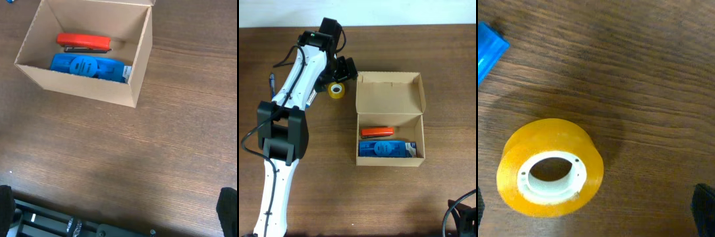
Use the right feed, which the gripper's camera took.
lateral gap from the fingertips to the tape roll near x=551, y=167: Left by 2.3 cm
the tape roll near x=551, y=167 forward separation from the jaw tips along the approach axis: 3.5 cm
